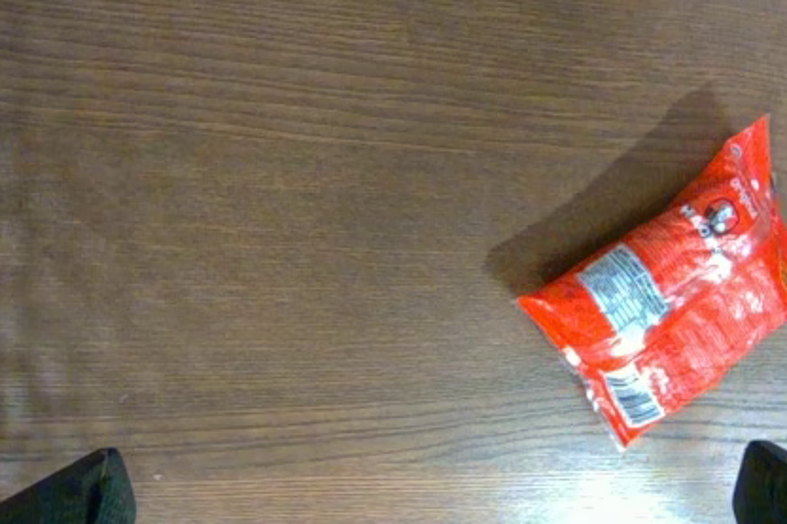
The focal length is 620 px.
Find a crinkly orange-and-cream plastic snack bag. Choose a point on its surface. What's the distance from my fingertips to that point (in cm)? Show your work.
Where the fingertips would meet: pixel (433, 480), depth ≈ 9.5 cm
Crinkly orange-and-cream plastic snack bag: pixel (670, 301), depth ≈ 31.2 cm
Ahead = object depth - fingertip depth = 31.2 - 9.5 = 21.7 cm
Right of the fingertips ≈ 11.8 cm
Down from the fingertips ≈ -1.4 cm
Straight-line distance = √(ahead² + right² + down²) = √(21.7² + 11.8² + (-1.4)²) = 24.7 cm
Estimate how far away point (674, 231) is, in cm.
31.4
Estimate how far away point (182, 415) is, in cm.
31.3
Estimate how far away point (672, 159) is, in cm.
34.5
